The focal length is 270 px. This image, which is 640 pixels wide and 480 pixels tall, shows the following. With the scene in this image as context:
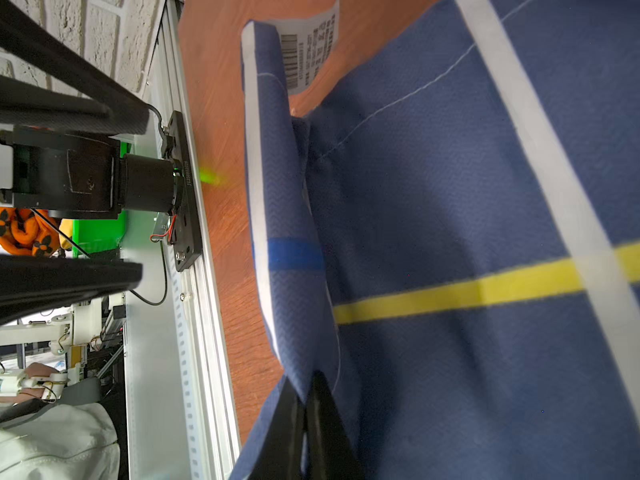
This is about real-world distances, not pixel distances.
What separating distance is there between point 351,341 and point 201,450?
259 millimetres

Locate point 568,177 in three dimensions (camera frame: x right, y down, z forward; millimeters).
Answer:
(68, -16, 76)

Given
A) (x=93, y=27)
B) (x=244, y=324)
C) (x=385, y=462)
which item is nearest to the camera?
(x=385, y=462)

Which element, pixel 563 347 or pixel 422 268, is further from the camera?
pixel 422 268

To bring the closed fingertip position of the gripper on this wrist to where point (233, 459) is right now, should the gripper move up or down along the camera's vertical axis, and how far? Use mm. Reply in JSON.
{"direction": "down", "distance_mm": 133}

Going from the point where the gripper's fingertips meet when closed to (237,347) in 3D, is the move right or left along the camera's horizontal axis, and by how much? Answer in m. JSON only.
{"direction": "left", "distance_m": 0.072}

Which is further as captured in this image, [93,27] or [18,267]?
[93,27]

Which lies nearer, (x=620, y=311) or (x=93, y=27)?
(x=620, y=311)

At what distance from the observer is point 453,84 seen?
97 mm

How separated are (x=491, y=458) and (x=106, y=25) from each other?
65.2cm

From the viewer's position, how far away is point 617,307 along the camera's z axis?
0.072 metres

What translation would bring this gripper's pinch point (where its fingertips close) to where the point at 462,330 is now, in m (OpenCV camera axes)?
(0.055, -0.019, 0.006)

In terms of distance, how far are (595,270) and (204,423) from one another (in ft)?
1.080

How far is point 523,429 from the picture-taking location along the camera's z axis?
0.090 metres

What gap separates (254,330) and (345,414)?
0.112 m

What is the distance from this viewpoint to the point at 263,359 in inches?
8.09

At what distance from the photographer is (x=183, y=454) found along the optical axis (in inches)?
12.79

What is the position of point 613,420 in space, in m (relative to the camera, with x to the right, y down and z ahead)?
(0.078, 0.045, 0.075)

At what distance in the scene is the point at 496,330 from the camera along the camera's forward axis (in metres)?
0.094

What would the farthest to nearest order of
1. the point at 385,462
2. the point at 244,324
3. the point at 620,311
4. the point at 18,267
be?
1. the point at 244,324
2. the point at 385,462
3. the point at 18,267
4. the point at 620,311

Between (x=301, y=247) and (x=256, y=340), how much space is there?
145mm

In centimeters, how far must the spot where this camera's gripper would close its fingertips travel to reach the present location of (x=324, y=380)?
1.1

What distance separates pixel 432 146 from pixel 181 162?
0.301m

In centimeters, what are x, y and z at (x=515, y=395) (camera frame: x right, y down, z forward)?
(6.4, 4.8, 9.1)

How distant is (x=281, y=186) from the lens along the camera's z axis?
98 millimetres

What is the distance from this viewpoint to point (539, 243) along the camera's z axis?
0.082m

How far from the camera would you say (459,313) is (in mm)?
102
